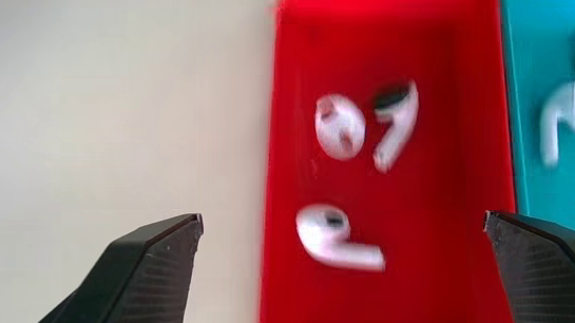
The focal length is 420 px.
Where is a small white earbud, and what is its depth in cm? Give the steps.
Position in the image: (323, 225)
Endpoints: (302, 209), (361, 268)
Apparent size = √((361 - 302)² + (268 - 209)²) = 83 px
True size ≈ 5.2 cm
Distance = focal length · true size / apparent size = 420 · 5.2 / 83 = 26.3 cm
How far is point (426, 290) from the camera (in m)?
0.265
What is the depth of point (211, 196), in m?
0.272
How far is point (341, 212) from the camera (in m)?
0.267
